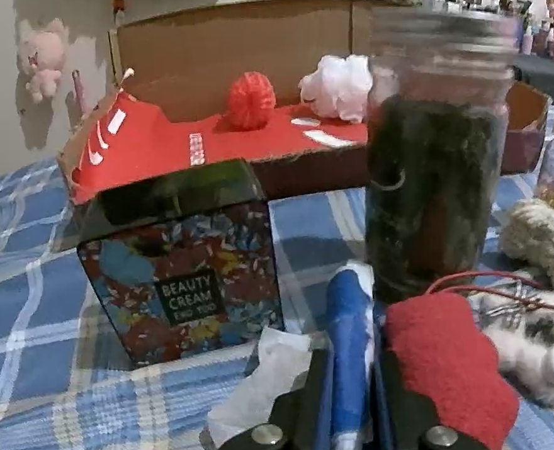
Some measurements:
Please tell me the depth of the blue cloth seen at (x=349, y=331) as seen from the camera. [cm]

12.1 cm

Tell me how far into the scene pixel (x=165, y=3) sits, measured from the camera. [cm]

106.9 cm

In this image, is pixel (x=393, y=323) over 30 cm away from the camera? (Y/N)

N

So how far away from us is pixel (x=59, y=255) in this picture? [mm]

221 mm

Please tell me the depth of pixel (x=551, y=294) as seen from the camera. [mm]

145 mm

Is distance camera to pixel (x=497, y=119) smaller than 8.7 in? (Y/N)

Y

